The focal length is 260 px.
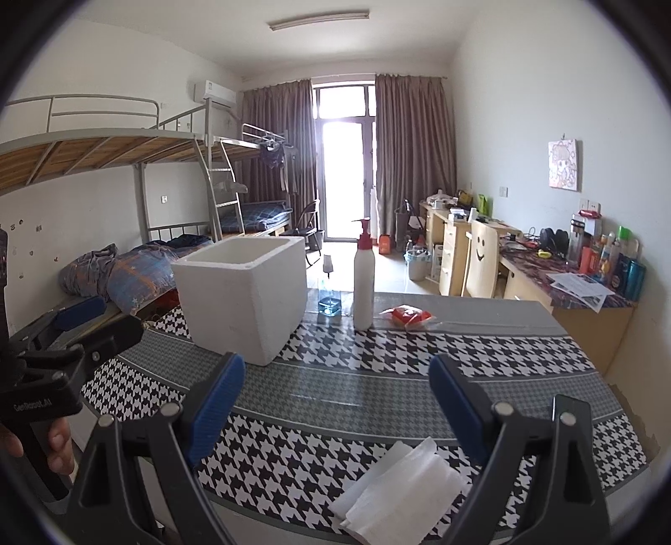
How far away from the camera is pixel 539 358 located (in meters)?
0.338

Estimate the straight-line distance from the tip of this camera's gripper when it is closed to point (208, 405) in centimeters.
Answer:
7.1

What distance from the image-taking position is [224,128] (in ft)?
10.525

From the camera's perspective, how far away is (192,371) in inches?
13.81

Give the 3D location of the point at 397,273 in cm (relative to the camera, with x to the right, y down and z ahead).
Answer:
(68.2, -13.0, 281.7)

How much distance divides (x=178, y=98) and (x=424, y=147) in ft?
11.314

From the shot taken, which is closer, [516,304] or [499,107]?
[516,304]

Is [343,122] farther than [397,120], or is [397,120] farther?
[343,122]

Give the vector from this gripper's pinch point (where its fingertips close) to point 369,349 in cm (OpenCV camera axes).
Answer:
(5.3, 6.9, 28.3)

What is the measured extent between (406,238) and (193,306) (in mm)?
3197

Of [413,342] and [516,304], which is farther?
[516,304]

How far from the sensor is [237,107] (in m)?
3.250

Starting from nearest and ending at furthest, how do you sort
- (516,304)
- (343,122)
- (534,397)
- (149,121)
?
(534,397) → (516,304) → (149,121) → (343,122)

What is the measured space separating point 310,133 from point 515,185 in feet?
9.720

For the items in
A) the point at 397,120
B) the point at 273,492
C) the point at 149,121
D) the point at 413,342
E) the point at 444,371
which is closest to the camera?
the point at 444,371

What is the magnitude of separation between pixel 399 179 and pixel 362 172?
1.899 feet

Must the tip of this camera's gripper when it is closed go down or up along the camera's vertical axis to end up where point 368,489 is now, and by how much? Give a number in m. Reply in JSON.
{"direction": "down", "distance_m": 0.147}

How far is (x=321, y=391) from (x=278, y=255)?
0.204m

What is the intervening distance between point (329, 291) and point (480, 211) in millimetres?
2468

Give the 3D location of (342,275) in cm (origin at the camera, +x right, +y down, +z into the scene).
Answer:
(6.4, -11.4, 282.3)

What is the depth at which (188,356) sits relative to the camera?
0.386 m

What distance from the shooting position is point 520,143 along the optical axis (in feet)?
4.470

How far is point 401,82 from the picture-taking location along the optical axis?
9.388 ft

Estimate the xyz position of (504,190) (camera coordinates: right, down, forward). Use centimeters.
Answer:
(147.8, -84.0, 179.6)

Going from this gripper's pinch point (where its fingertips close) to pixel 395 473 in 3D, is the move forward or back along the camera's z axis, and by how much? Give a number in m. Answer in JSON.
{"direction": "forward", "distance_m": 0.055}

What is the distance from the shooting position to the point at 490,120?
1.802 m

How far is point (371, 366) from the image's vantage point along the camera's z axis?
0.375 metres
